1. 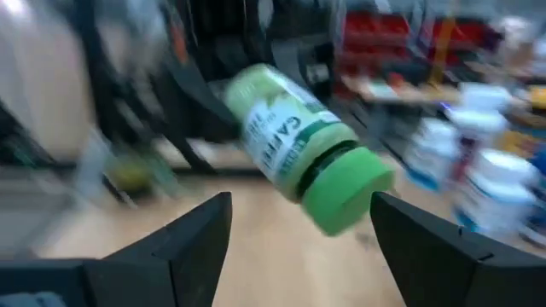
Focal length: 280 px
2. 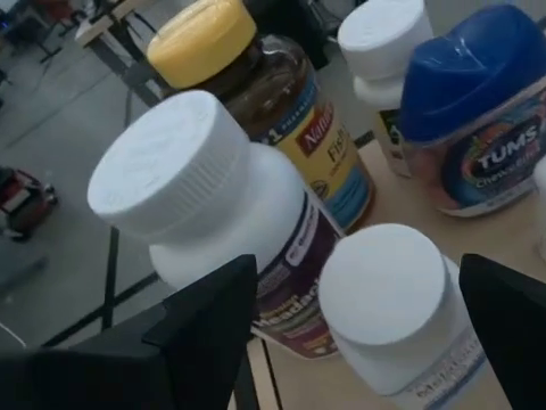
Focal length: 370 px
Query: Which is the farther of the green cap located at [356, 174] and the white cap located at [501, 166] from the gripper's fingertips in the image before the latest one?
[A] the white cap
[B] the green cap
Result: A
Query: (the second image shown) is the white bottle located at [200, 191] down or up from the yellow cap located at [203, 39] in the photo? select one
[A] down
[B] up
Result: A
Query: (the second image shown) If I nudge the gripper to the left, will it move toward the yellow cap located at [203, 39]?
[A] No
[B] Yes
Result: B
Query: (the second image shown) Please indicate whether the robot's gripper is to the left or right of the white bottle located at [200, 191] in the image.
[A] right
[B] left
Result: A
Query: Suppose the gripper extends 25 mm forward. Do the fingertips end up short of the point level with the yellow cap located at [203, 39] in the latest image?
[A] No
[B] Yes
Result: B
